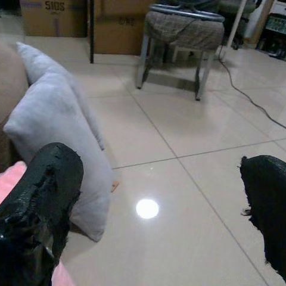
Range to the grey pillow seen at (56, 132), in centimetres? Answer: 50.4 cm
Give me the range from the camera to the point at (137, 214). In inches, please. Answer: 29.8 in
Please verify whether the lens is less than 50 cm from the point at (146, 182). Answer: Nope
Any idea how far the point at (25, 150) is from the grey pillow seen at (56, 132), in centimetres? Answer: 7.2 cm
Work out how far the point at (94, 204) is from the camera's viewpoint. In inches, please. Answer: 24.9 in
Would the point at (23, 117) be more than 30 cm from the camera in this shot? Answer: Yep
